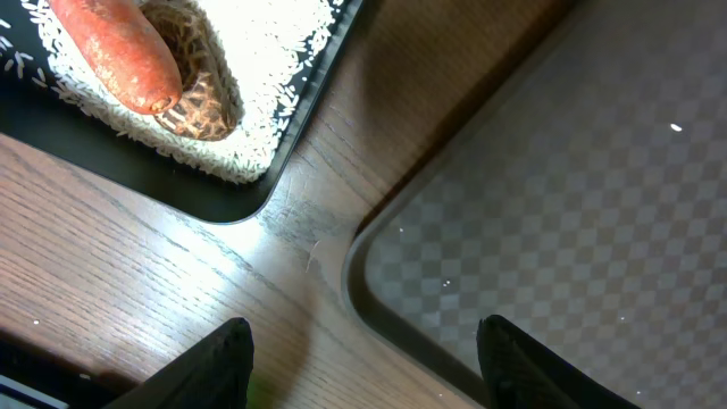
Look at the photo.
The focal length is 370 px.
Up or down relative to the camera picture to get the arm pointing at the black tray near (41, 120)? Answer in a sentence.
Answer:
For the jaws to point directly at the black tray near (41, 120), the camera frame direction is up.
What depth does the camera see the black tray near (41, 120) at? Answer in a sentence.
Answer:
From the lens, the black tray near (41, 120) is about 17.0 cm away.
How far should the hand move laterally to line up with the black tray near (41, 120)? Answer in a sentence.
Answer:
The horizontal offset in the image from the tool tip to the black tray near (41, 120) is 15.1 cm to the left.
